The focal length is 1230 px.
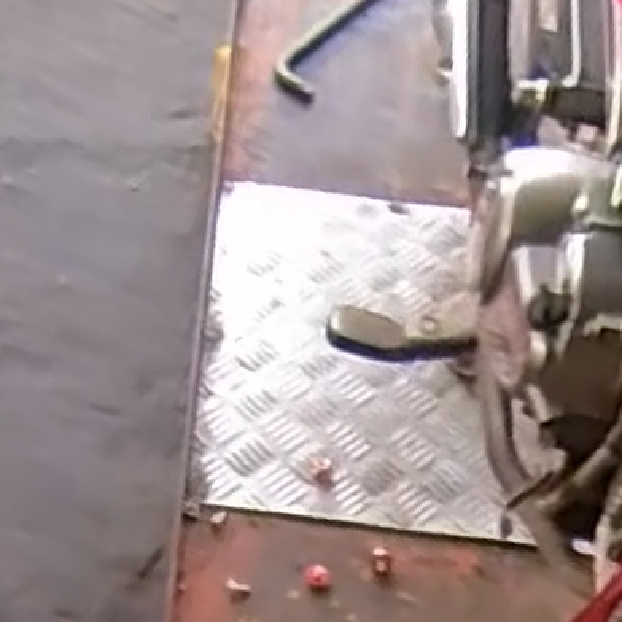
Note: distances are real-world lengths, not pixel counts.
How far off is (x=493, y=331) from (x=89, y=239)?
3.383 ft

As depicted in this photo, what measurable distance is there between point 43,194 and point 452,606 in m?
1.055

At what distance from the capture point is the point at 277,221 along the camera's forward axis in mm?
1310

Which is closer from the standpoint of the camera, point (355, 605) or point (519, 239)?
point (519, 239)

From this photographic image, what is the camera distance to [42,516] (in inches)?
60.63

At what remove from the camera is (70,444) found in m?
1.589

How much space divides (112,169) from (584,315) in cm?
120.6

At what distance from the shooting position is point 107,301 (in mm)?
1736

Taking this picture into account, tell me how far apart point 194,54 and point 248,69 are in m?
0.569

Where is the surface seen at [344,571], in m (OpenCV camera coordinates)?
(0.030, 0.230, 1.078)

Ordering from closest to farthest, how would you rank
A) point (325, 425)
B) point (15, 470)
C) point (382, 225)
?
point (325, 425), point (382, 225), point (15, 470)

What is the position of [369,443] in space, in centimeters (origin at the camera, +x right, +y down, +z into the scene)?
(5.5, 12.5, 116.8)

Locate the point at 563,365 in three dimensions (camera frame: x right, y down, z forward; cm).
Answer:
(16.5, 3.7, 83.8)

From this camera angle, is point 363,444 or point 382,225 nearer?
point 363,444

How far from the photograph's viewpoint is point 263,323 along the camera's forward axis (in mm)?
1231

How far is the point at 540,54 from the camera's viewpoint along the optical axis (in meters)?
1.153

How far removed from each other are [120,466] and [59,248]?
0.395 m

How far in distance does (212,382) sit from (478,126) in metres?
0.334

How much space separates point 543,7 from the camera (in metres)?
1.174

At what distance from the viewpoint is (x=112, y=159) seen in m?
1.929

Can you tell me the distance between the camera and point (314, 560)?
107.9 cm

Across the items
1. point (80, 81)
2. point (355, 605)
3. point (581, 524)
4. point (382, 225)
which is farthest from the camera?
point (80, 81)

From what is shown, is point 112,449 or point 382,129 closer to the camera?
point 382,129
